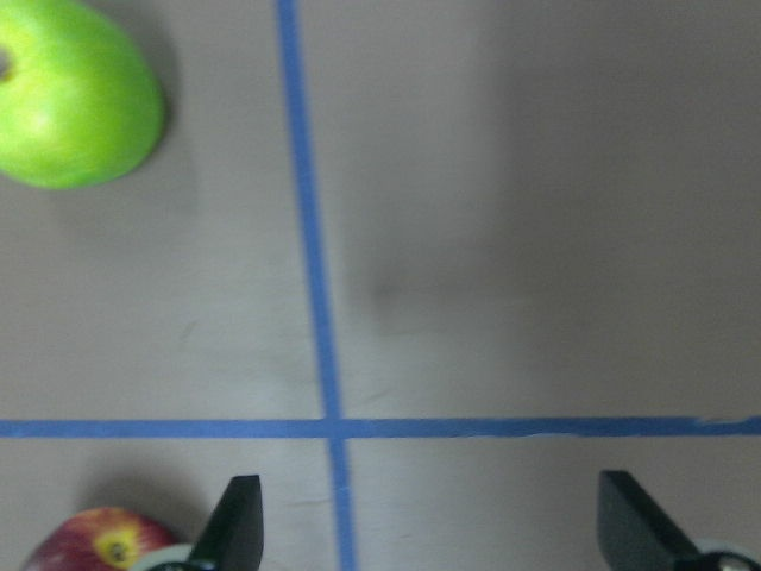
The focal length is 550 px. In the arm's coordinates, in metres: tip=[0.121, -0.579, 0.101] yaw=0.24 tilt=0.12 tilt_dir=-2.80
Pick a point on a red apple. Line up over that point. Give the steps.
Red apple: pixel (104, 538)
Spot straight below the gripper: (437, 381)
Error right in the picture ≈ -0.161 m
Error up in the picture ≈ -0.074 m
Picture right, in the arm's axes = (cos(yaw), sin(yaw)) = (cos(0.24), sin(0.24)) = (0.971, 0.238)
Picture up, in the arm's axes = (-sin(yaw), cos(yaw)) = (-0.238, 0.971)
Move = error right · picture right + error up · picture up = -0.161 · (0.971, 0.238) + (-0.074) · (-0.238, 0.971) = (-0.139, -0.110) m
Goal = tip + move = (0.121, -0.579) + (-0.139, -0.110) = (-0.018, -0.689) m
Length of the move = √((-0.139)² + (-0.110)²) = 0.177 m
Lined up before moving (within 0.02 m)? 0.177 ≥ 0.02, so no
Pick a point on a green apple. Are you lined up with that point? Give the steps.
Green apple: pixel (80, 92)
Spot straight below the gripper: (437, 381)
Error right in the picture ≈ -0.133 m
Error up in the picture ≈ 0.128 m
Picture right, in the arm's axes = (cos(yaw), sin(yaw)) = (cos(0.24), sin(0.24)) = (0.971, 0.238)
Picture up, in the arm's axes = (-sin(yaw), cos(yaw)) = (-0.238, 0.971)
Move = error right · picture right + error up · picture up = -0.133 · (0.971, 0.238) + 0.128 · (-0.238, 0.971) = (-0.160, 0.093) m
Goal = tip + move = (0.121, -0.579) + (-0.160, 0.093) = (-0.039, -0.486) m
Length of the move = √((-0.160)² + 0.093²) = 0.185 m
Lined up (within 0.02 m)? 0.185 ≥ 0.02, so no
